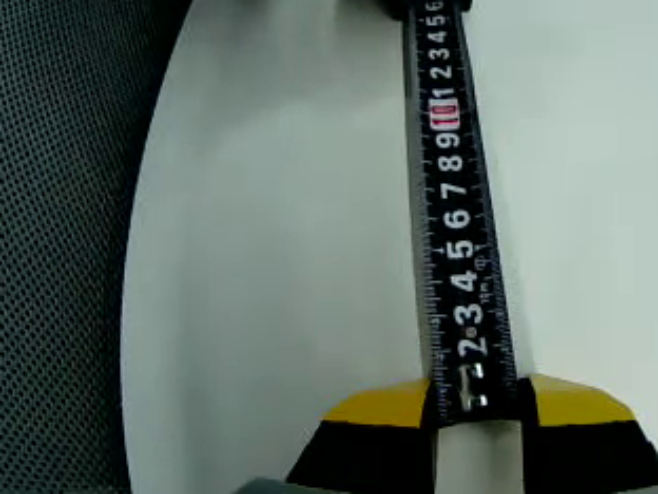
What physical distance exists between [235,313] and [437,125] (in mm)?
101

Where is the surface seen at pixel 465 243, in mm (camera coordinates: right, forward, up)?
(41, 130, 1)

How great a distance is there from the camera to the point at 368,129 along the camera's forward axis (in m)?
0.169

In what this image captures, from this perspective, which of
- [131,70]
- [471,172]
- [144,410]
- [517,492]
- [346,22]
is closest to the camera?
[517,492]

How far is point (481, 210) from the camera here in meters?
0.132

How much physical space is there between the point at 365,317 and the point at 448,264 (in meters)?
0.034

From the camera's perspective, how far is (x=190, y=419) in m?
0.160

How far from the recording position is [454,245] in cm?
13.1

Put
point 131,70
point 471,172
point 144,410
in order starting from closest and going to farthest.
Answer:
1. point 471,172
2. point 144,410
3. point 131,70

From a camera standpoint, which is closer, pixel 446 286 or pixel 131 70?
pixel 446 286

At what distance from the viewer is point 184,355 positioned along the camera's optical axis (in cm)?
16.8

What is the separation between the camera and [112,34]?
0.223 meters

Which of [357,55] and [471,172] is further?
[357,55]

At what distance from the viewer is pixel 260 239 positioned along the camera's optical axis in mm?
171

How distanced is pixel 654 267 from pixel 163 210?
196mm

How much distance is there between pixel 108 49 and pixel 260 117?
0.121 metres

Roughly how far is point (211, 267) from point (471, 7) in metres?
0.155

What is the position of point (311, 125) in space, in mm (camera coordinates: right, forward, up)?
(-8, 179, 49)

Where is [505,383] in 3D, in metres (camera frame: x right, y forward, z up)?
(0.046, 0.114, -0.039)

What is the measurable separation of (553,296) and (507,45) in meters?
0.106

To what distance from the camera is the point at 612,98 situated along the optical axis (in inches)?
5.41

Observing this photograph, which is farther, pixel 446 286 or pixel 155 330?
pixel 155 330

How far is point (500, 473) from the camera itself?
0.118 m
